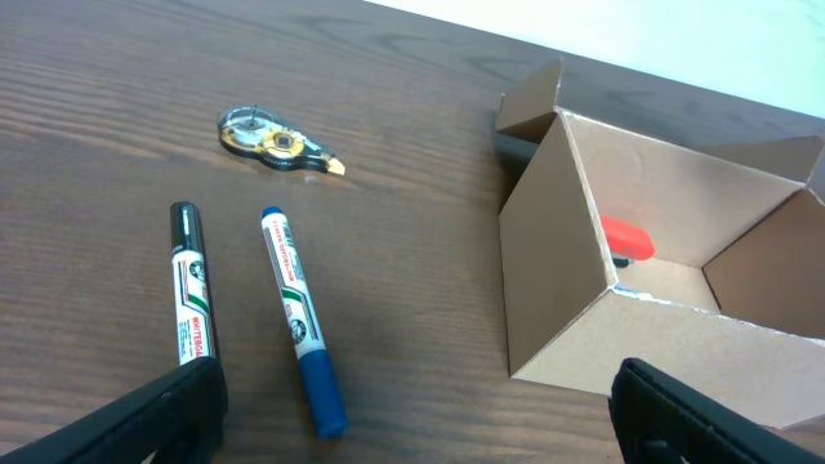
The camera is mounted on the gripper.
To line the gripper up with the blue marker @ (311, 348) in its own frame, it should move 0.051 m to the left and 0.071 m down.
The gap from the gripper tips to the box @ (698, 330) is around 0.157 m.
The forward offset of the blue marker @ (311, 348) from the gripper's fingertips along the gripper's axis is 0.090 m.
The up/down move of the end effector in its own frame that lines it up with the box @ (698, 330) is 0.049 m down.
